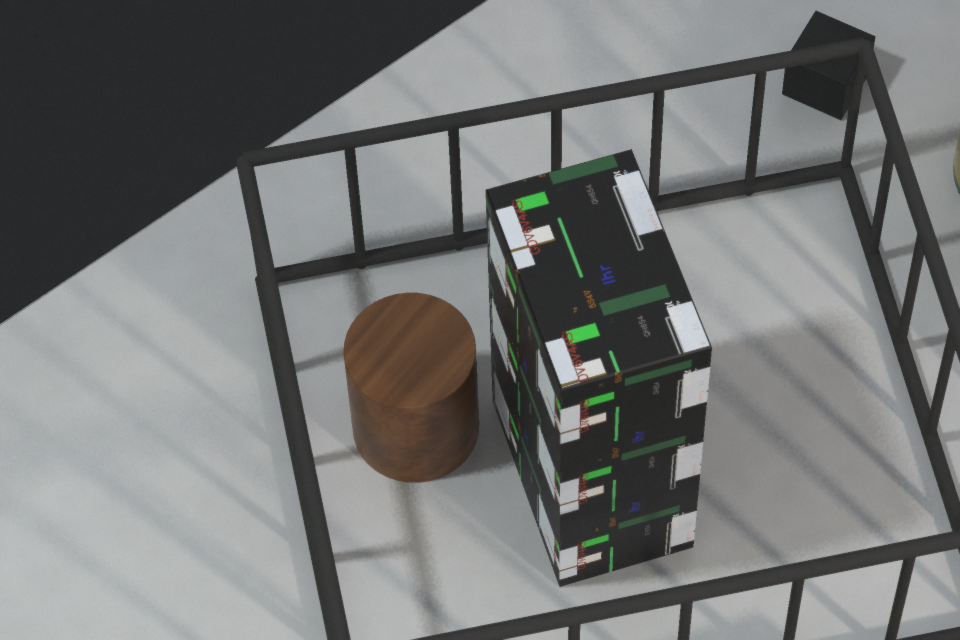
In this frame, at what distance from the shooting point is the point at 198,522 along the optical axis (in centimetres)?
138.4

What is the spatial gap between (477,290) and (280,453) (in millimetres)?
123

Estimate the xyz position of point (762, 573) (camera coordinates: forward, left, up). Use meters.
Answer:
(1.246, -0.114, -0.102)

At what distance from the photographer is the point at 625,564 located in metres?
1.36

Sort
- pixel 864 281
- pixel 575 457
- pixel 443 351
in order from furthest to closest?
1. pixel 864 281
2. pixel 443 351
3. pixel 575 457

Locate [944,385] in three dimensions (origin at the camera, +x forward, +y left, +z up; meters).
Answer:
(1.348, -0.203, -0.029)

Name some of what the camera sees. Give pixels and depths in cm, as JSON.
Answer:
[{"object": "block", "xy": [824, 77], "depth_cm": 146.2}, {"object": "box", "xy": [596, 365], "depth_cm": 121.1}]

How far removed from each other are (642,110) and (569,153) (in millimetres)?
43

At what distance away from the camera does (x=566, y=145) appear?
148.1cm

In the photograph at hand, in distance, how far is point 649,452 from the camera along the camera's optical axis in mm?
1277

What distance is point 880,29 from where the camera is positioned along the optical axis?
1511 mm

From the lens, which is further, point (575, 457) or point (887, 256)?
point (887, 256)

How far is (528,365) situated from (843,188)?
0.853ft

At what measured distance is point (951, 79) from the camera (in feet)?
4.91

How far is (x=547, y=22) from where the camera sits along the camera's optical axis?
4.975ft

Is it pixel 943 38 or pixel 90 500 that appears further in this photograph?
pixel 943 38

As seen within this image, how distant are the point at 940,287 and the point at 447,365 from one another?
8.44 inches

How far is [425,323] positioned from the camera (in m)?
1.35
